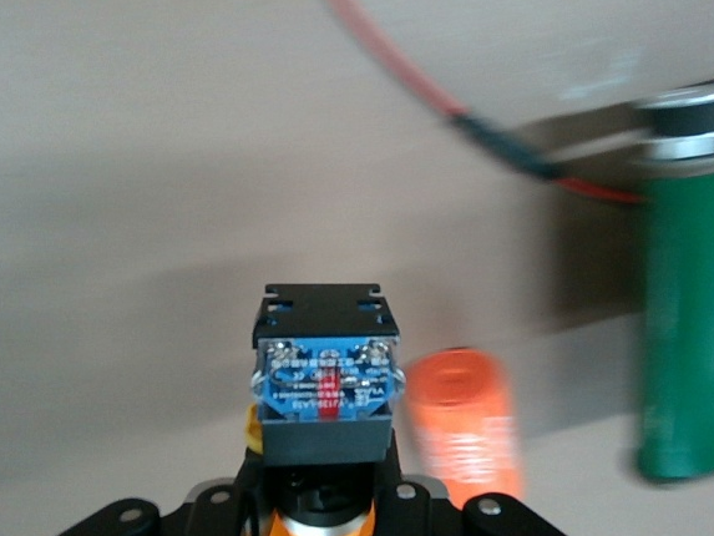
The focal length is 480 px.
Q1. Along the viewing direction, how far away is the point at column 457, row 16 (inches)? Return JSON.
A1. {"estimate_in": 8.0}

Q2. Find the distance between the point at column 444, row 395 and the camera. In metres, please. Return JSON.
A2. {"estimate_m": 0.234}

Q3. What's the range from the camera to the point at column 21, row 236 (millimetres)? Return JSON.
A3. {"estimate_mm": 205}

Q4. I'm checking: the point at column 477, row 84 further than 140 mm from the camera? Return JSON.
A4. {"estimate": true}

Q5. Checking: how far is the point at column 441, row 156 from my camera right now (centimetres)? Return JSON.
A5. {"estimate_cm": 22.2}

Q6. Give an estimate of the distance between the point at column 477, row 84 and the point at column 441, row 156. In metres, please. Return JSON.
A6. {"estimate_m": 0.034}

